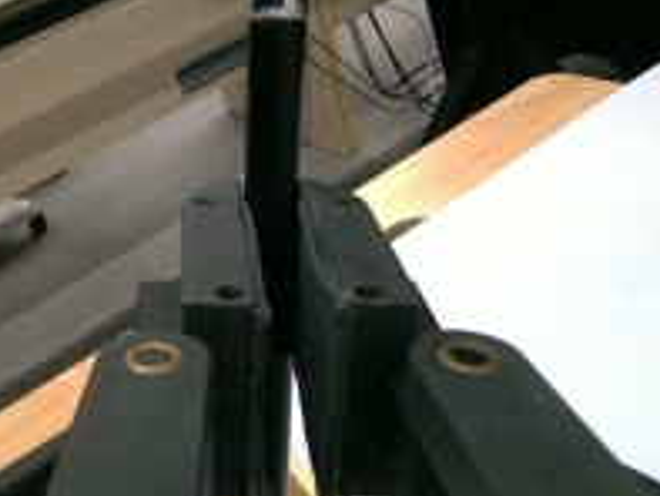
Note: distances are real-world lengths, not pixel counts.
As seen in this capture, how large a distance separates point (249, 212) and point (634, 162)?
0.466 meters

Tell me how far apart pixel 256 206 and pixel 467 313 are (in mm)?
346

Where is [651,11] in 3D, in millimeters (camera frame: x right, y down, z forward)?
(598, -452, 1482)

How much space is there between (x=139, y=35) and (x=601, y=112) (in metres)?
1.057

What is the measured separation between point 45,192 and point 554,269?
188.7 cm

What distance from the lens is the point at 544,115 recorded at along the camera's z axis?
622 mm

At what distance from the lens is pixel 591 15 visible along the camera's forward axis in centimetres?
155.3

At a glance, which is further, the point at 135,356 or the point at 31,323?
the point at 31,323

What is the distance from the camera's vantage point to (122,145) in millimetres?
2181

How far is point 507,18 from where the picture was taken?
1.486 m

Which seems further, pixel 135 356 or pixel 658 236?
pixel 658 236

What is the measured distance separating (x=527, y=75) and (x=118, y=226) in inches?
39.83

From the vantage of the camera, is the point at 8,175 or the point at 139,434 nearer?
the point at 139,434

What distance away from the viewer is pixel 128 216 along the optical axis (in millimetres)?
1834

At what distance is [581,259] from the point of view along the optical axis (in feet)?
1.473

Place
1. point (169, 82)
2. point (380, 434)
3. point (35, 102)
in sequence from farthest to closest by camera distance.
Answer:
point (169, 82) → point (35, 102) → point (380, 434)

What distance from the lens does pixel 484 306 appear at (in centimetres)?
43.3

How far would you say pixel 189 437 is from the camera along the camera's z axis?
0.061 m

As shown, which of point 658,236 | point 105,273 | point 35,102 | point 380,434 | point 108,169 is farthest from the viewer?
point 108,169

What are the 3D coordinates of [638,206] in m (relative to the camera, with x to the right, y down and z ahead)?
(0.181, -0.026, 0.477)

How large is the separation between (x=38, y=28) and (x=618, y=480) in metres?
1.051

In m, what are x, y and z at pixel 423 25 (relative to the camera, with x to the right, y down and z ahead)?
(0.243, -0.602, 2.001)

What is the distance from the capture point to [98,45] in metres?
1.351
